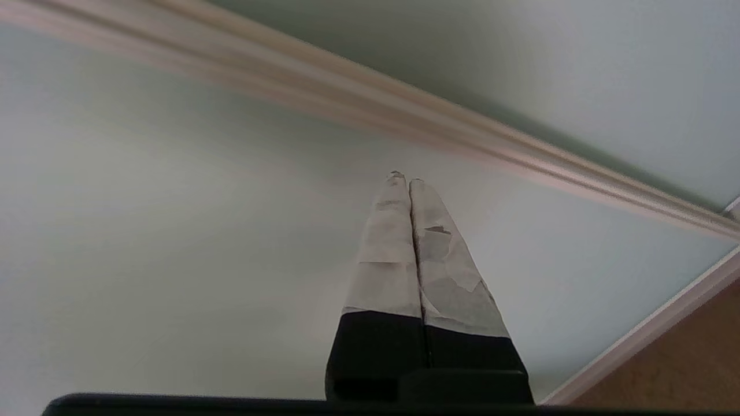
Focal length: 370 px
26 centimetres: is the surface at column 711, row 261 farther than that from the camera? yes
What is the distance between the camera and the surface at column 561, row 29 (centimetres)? 24.3 centimetres
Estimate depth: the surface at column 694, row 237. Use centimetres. 44.3 centimetres
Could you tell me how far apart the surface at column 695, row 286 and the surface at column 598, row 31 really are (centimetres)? 48.0 centimetres
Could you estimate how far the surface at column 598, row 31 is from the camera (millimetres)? 250 millimetres
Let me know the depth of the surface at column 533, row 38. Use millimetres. 242 millimetres
